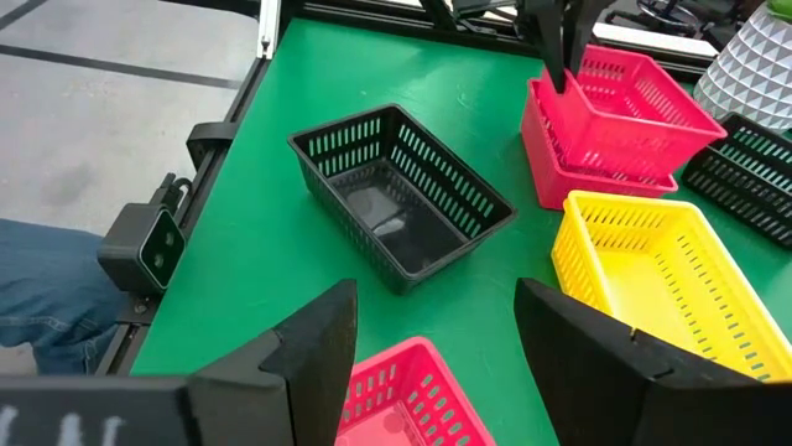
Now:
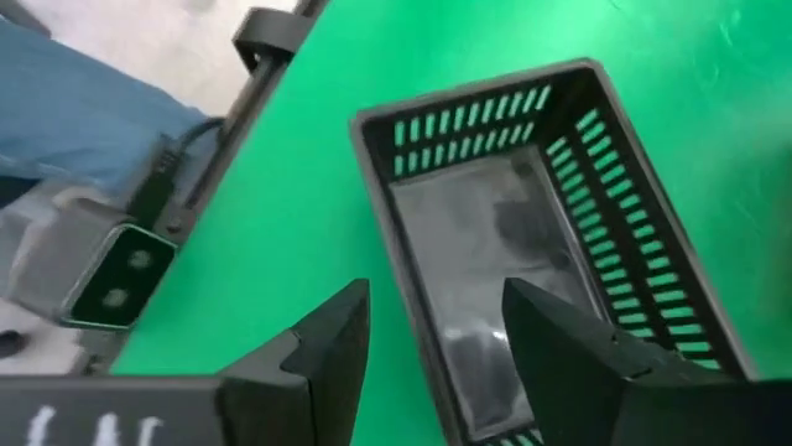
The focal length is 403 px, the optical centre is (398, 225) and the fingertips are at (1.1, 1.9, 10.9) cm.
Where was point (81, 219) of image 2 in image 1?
[137, 209]
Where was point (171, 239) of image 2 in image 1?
[182, 232]
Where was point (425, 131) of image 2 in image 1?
[324, 147]
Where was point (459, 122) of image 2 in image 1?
[340, 140]
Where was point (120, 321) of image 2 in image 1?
[161, 279]
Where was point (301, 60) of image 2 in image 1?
[237, 141]
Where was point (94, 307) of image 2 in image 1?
[150, 261]
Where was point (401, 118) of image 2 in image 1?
[311, 137]
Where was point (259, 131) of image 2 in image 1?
[220, 178]
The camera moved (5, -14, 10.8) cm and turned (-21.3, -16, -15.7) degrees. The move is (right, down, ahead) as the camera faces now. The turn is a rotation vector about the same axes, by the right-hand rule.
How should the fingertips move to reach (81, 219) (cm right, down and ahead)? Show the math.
In image 1: (137, 209)
Lens distortion: small
Corrected for the turn = (137, 209) rotated by (21.3, 16, 15.7) degrees = (289, 6)
Disparity in y = 6 - 219 = -213 px
Pixels from centre = 6 - 225 = -219 px
Depth = (focal length * move down - pixels from centre * move ahead) / disparity = (403 * (-14) - (-219) * 10.8) / (-213) = (-5642 - (-2365.2)) / (-213) = -3276.8 / (-213) = 15.4 cm
Right of the camera ≈ -12.3 cm
Down from the camera ≈ -0.2 cm
Offset = (right, down, depth) - fingertips = (-12.3, -0.2, 15.4) - (1.1, 1.9, 10.9) = (-13.4, -2.1, 4.5) cm
Between the fingers? no
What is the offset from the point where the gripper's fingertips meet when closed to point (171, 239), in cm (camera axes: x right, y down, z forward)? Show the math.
In image 1: (182, 232)
Lens distortion: small
Corrected for the turn = (182, 232) rotated by (21.3, 16, 15.7) degrees = (325, 40)
Disparity in y = 40 - 239 = -199 px
Pixels from centre = 40 - 225 = -185 px
Depth = (focal length * move down - pixels from centre * move ahead) / disparity = (403 * (-14) - (-185) * 10.8) / (-199) = (-5642 - (-1998)) / (-199) = -3644 / (-199) = 18.3 cm
Right of the camera = (x - centre x) * depth / focal length = (171 - 398) * 18.3 / 403 = -10.3 cm
Down from the camera = (y - centre y) * depth / focal length = (239 - 225) * 18.3 / 403 = 0.6 cm
Offset = (right, down, depth) - fingertips = (-10.3, 0.6, 18.3) - (1.1, 1.9, 10.9) = (-11.4, -1.3, 7.4) cm
Between the fingers? no
